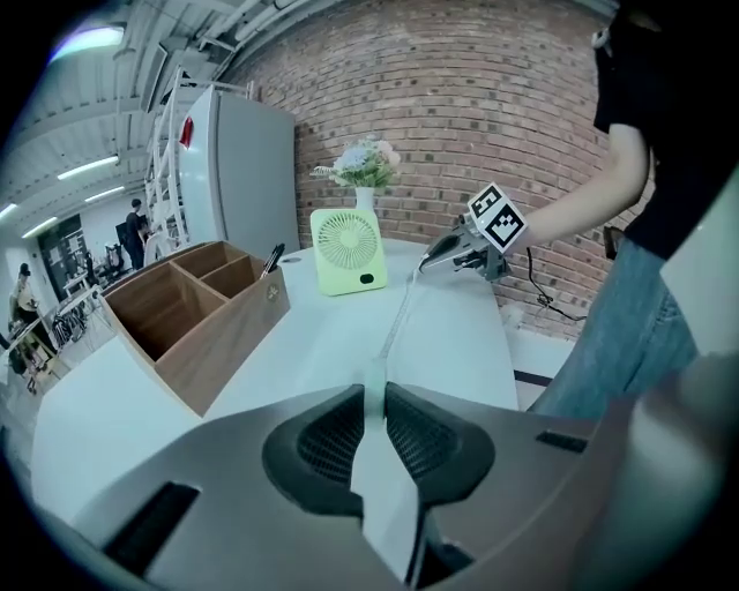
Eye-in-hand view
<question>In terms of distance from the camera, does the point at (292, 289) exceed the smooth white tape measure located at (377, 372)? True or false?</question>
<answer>true</answer>
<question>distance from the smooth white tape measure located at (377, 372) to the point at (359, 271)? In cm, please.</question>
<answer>Best guess: 22.8 centimeters.</answer>
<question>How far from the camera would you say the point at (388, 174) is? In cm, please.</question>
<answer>I'd say 46.3 centimeters.</answer>
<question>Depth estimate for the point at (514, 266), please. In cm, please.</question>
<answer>71.4 centimeters or so.</answer>
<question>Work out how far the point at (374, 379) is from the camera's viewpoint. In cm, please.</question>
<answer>Around 11.2 centimeters.</answer>
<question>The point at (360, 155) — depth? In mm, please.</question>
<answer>It's 373 millimeters away.</answer>
